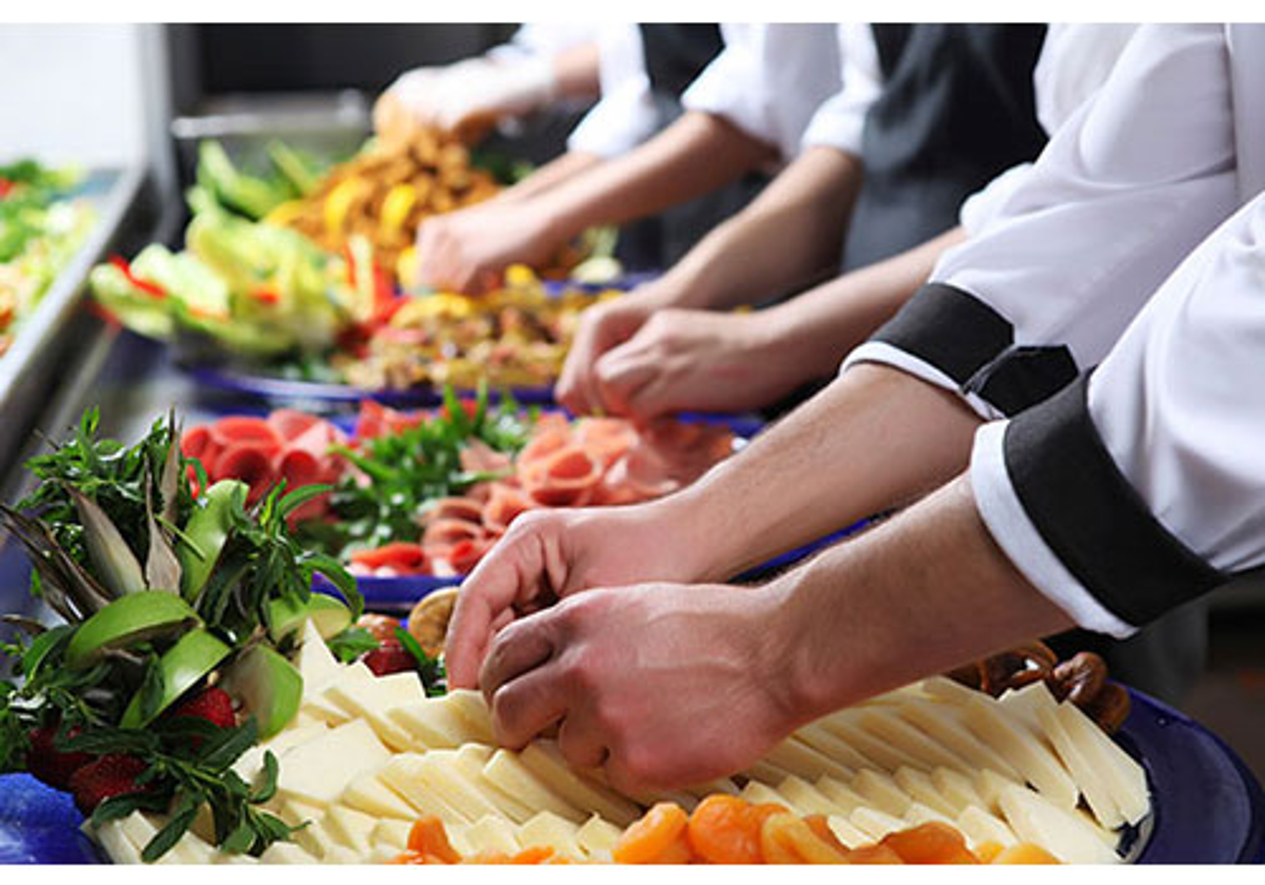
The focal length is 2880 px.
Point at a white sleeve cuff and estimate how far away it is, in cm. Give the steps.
Location: (1028, 537)
Edges: (972, 448), (1116, 638)
Apparent size = √((1116 − 972)² + (638 − 448)²) = 238 px
True size ≈ 12.2 cm
Depth = focal length × true size ÷ apparent size = 2880 × 12.2 ÷ 238 = 147.6 cm
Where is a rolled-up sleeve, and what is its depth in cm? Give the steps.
Location: (1079, 233)
Edges: (947, 385), (1225, 51)
Apparent size = √((1225 − 947)² + (385 − 51)²) = 435 px
True size ≈ 28.0 cm
Depth = focal length × true size ÷ apparent size = 2880 × 28.0 ÷ 435 = 185.4 cm
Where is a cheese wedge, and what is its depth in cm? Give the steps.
Location: (955, 737)
Edges: (907, 704), (1018, 777)
Apparent size = √((1018 − 907)² + (777 − 704)²) = 133 px
True size ≈ 7.4 cm
Depth = focal length × true size ÷ apparent size = 2880 × 7.4 ÷ 133 = 160.2 cm
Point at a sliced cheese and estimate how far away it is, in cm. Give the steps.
Location: (1109, 764)
Edges: (1063, 704), (1147, 812)
Apparent size = √((1147 − 1063)² + (812 − 704)²) = 137 px
True size ≈ 7.5 cm
Depth = focal length × true size ÷ apparent size = 2880 × 7.5 ÷ 137 = 157.7 cm
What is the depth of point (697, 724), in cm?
152.1
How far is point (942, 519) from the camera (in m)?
1.506
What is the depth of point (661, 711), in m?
1.524
